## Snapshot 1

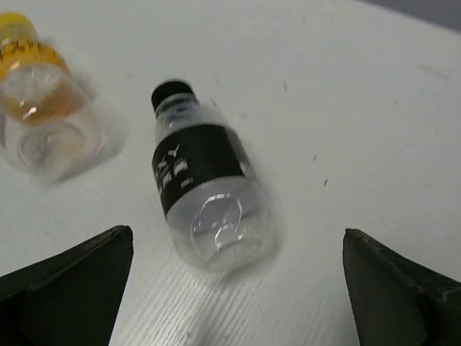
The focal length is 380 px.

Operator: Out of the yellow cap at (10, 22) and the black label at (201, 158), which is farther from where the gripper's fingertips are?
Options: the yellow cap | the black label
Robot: the yellow cap
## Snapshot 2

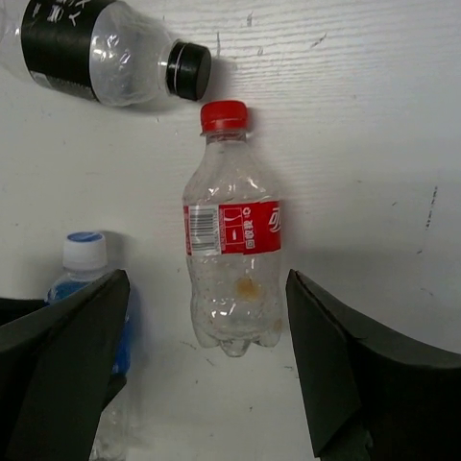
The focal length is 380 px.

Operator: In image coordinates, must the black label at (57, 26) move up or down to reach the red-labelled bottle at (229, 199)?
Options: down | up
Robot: down
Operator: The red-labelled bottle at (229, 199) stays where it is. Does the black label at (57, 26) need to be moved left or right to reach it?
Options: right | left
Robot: right
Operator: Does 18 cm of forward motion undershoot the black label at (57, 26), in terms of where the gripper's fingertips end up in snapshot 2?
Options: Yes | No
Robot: No
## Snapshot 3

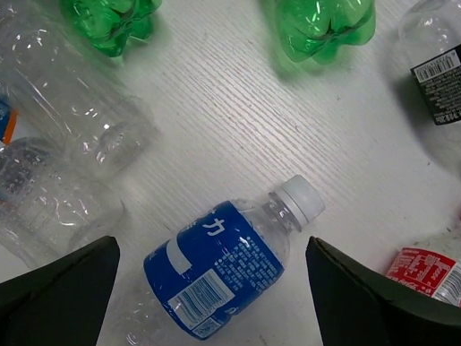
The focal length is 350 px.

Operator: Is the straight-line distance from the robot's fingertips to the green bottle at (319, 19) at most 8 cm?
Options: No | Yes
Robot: No
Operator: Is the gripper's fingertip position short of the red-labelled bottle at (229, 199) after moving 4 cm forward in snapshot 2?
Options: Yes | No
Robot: Yes
